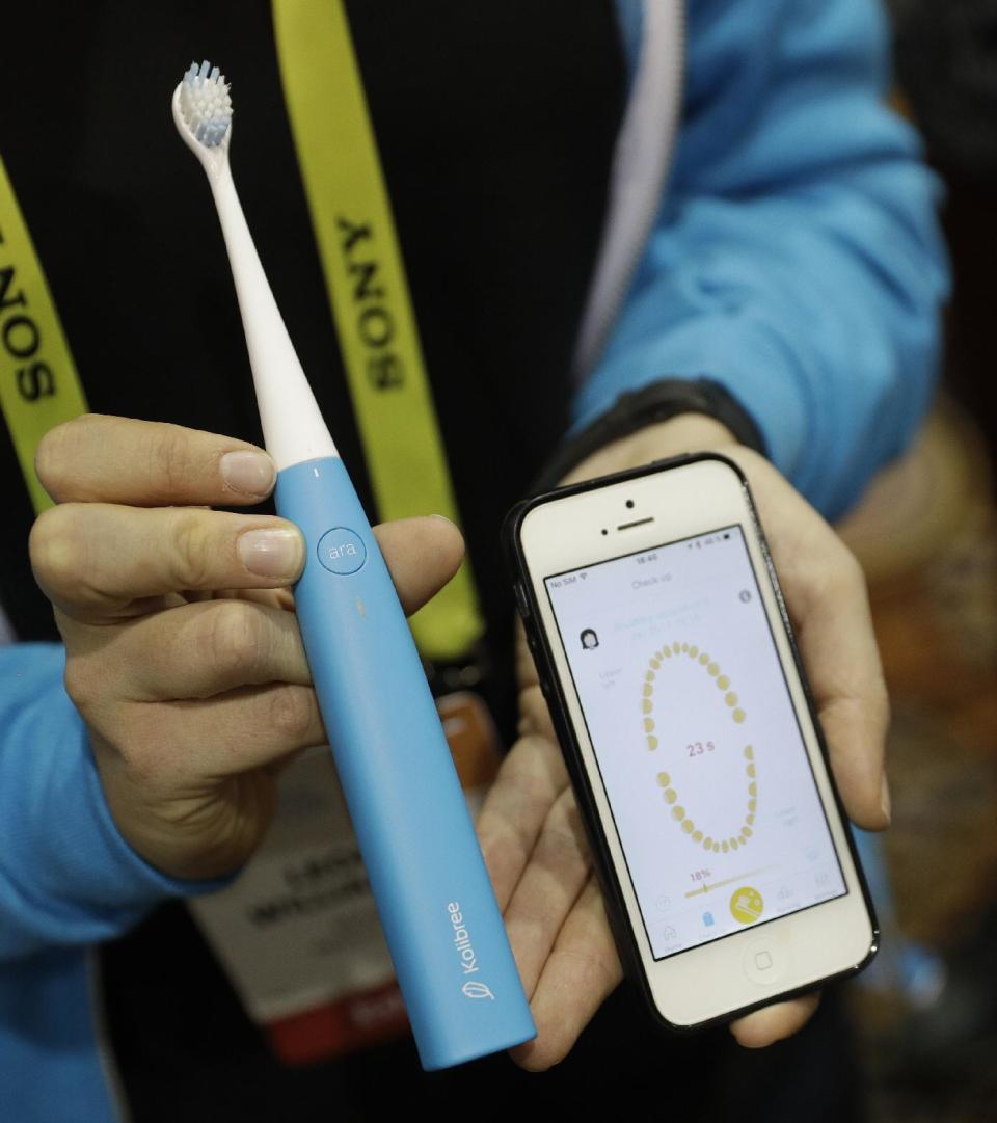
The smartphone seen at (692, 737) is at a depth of 16.4 inches.
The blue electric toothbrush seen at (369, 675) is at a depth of 14.3 inches.
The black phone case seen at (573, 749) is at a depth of 16.0 inches.
